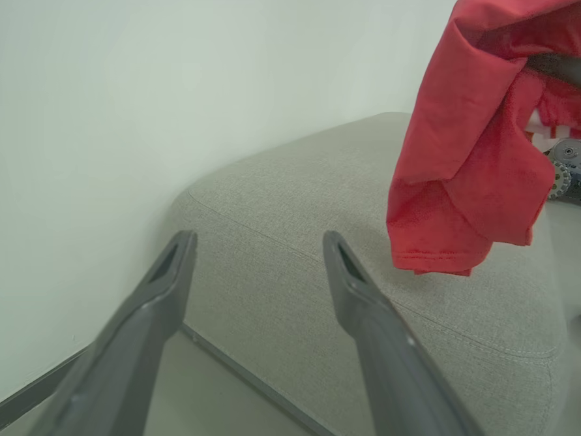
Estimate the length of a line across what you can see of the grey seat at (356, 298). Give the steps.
Real size ≈ 52.2 cm
Edge pixels: (187, 327), (551, 265)
Size in pixels = √((551 - 187)² + (327 - 265)²) = 369 px
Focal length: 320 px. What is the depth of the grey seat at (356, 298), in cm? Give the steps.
Distance from the camera = focal length × real size / size in pixels = 320 × 52.2 / 369 = 45.3 cm
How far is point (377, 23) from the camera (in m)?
0.886
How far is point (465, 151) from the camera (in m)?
0.240
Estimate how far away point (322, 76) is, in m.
0.789
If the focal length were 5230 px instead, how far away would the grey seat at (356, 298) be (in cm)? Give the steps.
Distance from the camera = focal length × real size / size in pixels = 5230 × 52.2 / 369 = 739.9 cm
